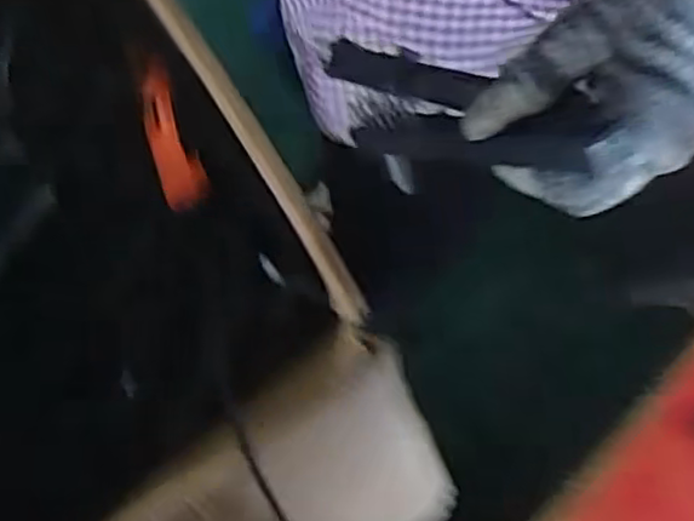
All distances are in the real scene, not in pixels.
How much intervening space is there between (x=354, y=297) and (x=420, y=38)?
187 mm

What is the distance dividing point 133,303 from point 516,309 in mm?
573

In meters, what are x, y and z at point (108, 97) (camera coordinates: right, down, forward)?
(-0.250, -0.171, 0.813)

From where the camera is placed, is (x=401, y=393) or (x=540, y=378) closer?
(x=401, y=393)

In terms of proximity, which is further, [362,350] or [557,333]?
[557,333]

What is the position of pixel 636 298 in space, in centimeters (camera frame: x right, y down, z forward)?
(37.2, 4.5, 111.2)

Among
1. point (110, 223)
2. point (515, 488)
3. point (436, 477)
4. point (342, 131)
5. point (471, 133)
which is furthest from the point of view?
point (515, 488)

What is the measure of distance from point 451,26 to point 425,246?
2.207ft

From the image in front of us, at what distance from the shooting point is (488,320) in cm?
115.9

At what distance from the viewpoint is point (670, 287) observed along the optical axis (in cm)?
108.9

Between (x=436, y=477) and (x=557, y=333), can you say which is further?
(x=557, y=333)

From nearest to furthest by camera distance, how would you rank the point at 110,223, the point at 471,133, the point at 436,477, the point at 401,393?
the point at 471,133
the point at 401,393
the point at 436,477
the point at 110,223

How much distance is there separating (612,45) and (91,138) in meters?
0.612

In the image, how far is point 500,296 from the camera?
3.826 ft

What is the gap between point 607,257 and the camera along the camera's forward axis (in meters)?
1.133

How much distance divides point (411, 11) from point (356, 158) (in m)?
0.655

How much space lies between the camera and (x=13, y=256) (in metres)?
0.760

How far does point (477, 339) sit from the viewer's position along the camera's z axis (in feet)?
3.791

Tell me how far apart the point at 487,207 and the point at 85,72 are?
0.619 metres

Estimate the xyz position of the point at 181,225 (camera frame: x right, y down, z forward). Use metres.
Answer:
(-0.160, -0.034, 0.768)

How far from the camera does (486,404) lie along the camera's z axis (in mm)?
1136

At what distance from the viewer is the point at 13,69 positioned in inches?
29.21

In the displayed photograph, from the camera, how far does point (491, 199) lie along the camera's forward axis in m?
1.182
